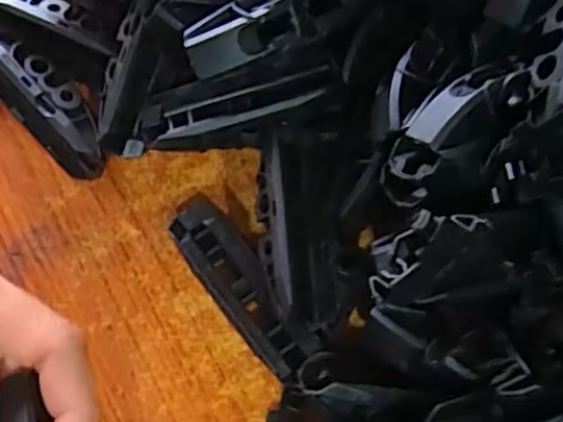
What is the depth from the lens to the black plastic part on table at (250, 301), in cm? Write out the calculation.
Edges: (182, 205), (301, 365)
Actual span across the view ≈ 7.4 cm
Apparent span = √((301 - 182)² + (365 - 205)²) = 199 px
Focal length ≈ 670 px
Depth = focal length × actual span / apparent span = 670 × 7.4 / 199 = 24.9 cm
